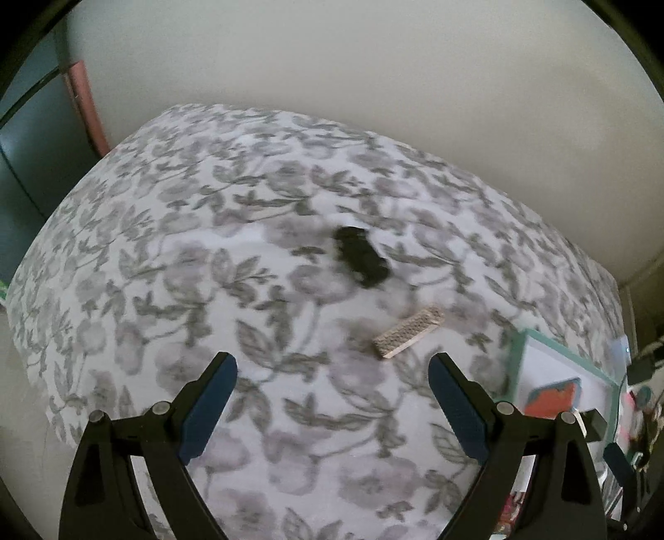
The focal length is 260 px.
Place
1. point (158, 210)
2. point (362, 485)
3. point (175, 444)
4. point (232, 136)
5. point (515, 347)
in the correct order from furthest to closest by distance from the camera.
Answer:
point (232, 136) → point (158, 210) → point (515, 347) → point (362, 485) → point (175, 444)

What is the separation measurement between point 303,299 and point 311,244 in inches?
2.65

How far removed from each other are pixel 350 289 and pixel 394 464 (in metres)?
0.179

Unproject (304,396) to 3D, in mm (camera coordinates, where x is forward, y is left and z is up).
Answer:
(210, 23, -98)

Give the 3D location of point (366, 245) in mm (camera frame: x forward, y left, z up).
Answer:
(260, -36, 41)

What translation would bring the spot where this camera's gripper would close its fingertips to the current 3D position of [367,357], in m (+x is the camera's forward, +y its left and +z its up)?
(0.100, -0.034, -0.032)

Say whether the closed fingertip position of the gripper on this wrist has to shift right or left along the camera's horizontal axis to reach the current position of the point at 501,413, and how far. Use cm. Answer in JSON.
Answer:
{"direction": "right", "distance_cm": 5.7}

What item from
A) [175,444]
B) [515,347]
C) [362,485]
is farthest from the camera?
[515,347]

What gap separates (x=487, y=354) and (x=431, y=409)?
9.3cm

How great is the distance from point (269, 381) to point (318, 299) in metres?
0.093

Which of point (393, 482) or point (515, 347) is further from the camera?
point (515, 347)

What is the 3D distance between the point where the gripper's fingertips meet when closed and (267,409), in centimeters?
11.6

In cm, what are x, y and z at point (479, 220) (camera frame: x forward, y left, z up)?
(32.7, -22.0, 9.7)

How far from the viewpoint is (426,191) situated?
1.130 feet

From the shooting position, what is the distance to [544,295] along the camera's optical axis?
272 millimetres

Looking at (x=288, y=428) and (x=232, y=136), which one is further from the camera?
(x=232, y=136)

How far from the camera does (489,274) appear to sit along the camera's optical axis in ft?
0.922

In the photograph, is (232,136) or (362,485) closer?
(362,485)

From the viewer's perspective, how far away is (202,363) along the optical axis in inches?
8.38

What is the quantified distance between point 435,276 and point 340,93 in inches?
15.62

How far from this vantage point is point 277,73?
39.3 centimetres

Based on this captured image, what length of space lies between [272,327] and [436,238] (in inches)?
8.48

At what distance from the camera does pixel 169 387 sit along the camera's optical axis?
0.646ft

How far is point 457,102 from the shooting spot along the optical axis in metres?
0.322

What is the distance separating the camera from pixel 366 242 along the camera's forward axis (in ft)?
0.861

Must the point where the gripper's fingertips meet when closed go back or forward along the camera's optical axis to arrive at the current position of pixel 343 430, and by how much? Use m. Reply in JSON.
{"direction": "forward", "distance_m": 0.067}

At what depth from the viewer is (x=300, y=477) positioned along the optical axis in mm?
174
